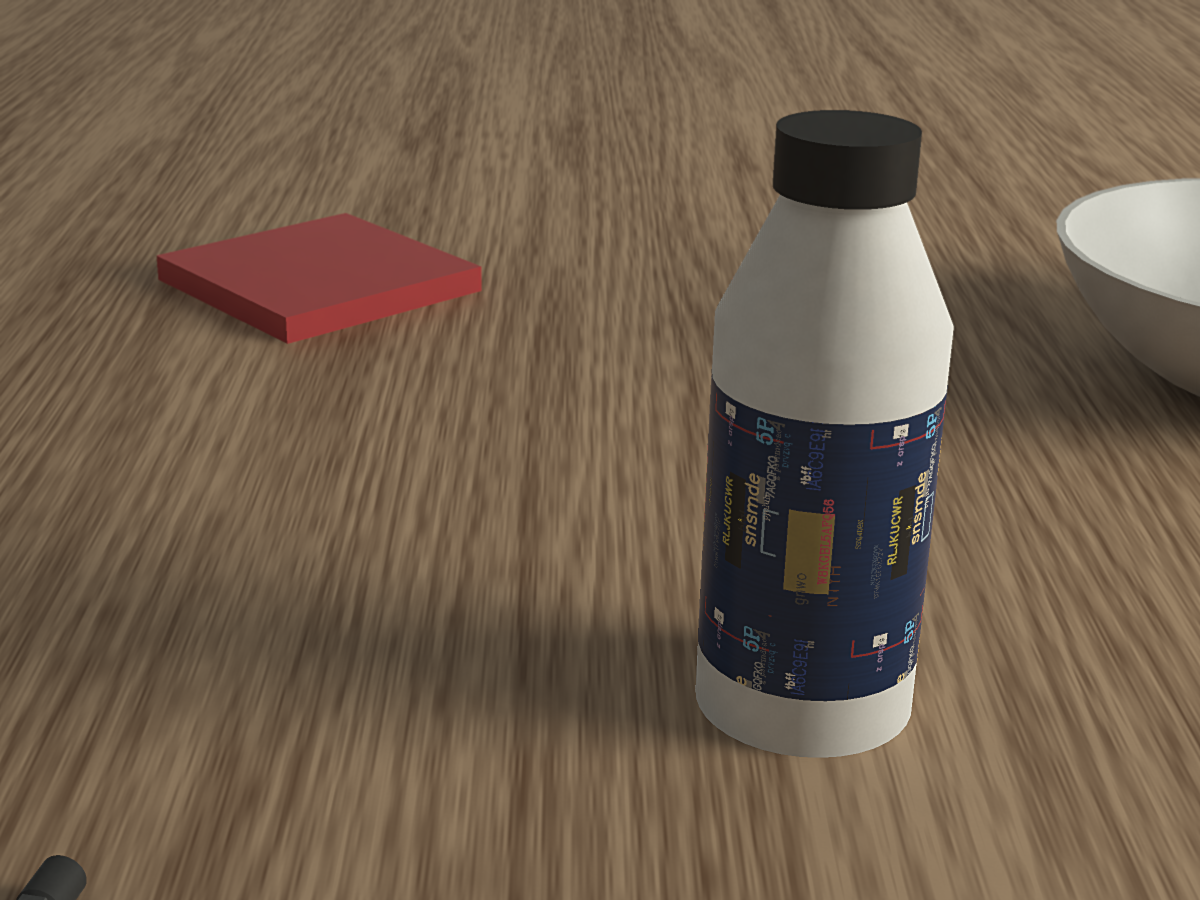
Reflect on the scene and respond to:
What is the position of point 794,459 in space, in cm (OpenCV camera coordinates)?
(4.1, 0.2, 37.8)

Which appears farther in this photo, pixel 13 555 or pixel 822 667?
pixel 13 555

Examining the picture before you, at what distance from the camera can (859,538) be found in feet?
1.260

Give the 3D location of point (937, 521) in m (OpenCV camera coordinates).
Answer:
(0.097, 0.020, 0.516)

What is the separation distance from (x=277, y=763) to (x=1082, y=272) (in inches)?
12.72

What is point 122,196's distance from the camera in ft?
2.583

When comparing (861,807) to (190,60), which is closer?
(861,807)

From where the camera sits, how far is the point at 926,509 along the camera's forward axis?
0.394 metres

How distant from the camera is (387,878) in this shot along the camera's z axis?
0.364m

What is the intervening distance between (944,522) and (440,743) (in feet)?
0.585

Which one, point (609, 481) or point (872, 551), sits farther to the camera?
point (609, 481)

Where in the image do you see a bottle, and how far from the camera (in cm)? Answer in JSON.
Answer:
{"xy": [823, 449], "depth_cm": 37.5}

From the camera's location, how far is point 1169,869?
372mm

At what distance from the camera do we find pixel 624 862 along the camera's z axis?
1.216ft

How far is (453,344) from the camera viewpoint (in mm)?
635

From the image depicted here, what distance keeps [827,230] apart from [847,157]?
0.052 ft

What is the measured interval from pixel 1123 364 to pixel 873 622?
275mm

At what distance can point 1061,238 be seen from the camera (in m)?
0.603
